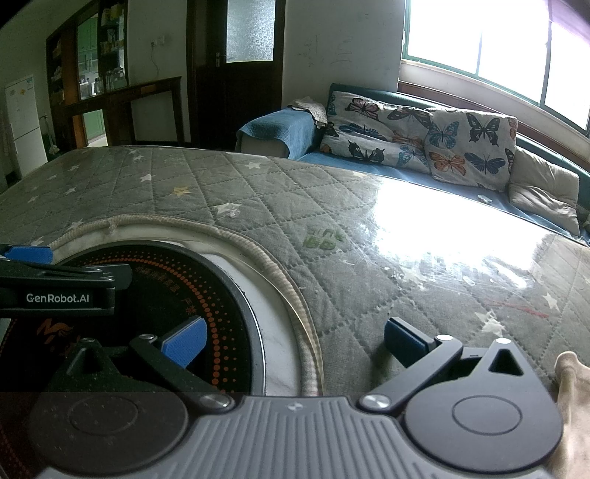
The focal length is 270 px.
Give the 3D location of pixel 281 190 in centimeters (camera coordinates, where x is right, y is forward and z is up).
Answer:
(-1.5, 28.1, 6.8)

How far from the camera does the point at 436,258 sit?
0.674 feet

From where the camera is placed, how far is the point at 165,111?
6.422 feet

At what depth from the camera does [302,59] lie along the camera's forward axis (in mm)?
1437

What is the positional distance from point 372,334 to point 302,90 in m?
1.78

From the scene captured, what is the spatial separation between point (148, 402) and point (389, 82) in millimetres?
1796

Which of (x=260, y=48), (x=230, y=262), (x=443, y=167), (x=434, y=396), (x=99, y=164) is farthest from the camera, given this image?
(x=260, y=48)

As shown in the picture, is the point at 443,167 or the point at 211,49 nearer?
the point at 443,167

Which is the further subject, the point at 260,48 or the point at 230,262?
the point at 260,48

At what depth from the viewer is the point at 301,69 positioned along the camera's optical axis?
1477mm

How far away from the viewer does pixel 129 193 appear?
274 mm

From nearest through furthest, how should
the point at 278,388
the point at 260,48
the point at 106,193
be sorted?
the point at 278,388 < the point at 106,193 < the point at 260,48

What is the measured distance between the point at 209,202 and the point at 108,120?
192.9cm

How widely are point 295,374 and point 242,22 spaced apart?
2.49 meters

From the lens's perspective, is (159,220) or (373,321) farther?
(159,220)

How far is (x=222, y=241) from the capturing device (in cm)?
21.7

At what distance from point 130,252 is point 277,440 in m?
0.21

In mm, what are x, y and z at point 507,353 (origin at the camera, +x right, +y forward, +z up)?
(69, 65, -32)

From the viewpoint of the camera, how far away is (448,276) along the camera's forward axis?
0.19 meters

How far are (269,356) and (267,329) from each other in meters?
0.02

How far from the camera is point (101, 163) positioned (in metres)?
0.37

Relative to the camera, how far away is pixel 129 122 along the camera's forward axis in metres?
2.10

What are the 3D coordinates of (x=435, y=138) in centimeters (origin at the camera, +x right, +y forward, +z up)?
(72.4, 120.1, 60.9)
